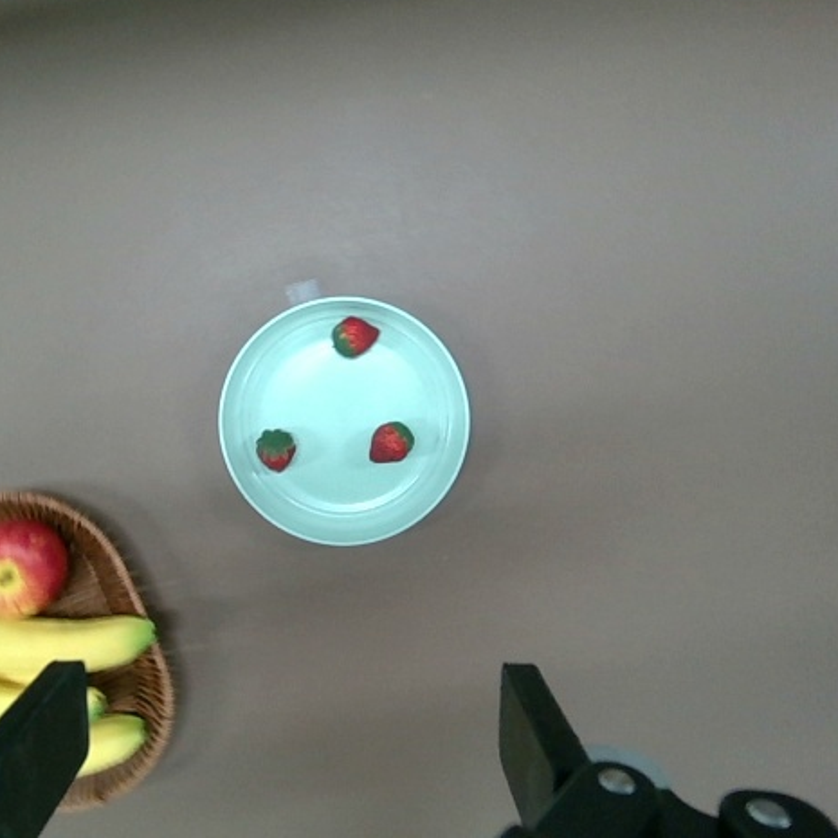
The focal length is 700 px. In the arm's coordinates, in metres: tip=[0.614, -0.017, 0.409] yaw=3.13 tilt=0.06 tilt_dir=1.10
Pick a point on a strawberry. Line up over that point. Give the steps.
Strawberry: pixel (393, 440)
Where the gripper would land: (342, 417)
Error right in the image ≈ 0.039 m
Error up in the image ≈ -0.015 m
Image right, in the arm's axes = (cos(yaw), sin(yaw)) = (cos(3.13), sin(3.13)) = (-1.000, 0.012)
Image up, in the arm's axes = (-sin(yaw), cos(yaw)) = (-0.012, -1.000)
Move = error right × image right + error up × image up = 0.039 × (-1.000, 0.012) + (-0.015) × (-0.012, -1.000) = (-0.039, 0.015) m
Goal = tip + move = (0.614, -0.017) + (-0.039, 0.015) = (0.575, -0.002) m
Length of the move = √((-0.039)² + 0.015²) = 0.042 m
Lined up to begin with (within 0.02 m)? 0.042 ≥ 0.02, so no
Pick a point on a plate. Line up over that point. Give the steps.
Plate: pixel (289, 382)
Where the gripper would land: (342, 417)
Error right in the image ≈ -0.043 m
Error up in the image ≈ 0.029 m
Image right, in the arm's axes = (cos(yaw), sin(yaw)) = (cos(3.13), sin(3.13)) = (-1.000, 0.012)
Image up, in the arm's axes = (-sin(yaw), cos(yaw)) = (-0.012, -1.000)
Move = error right × image right + error up × image up = -0.043 × (-1.000, 0.012) + 0.029 × (-0.012, -1.000) = (0.043, -0.030) m
Goal = tip + move = (0.614, -0.017) + (0.043, -0.030) = (0.657, -0.047) m
Length of the move = √(0.043² + (-0.030)²) = 0.052 m
Lined up to begin with (within 0.02 m)? 0.052 ≥ 0.02, so no
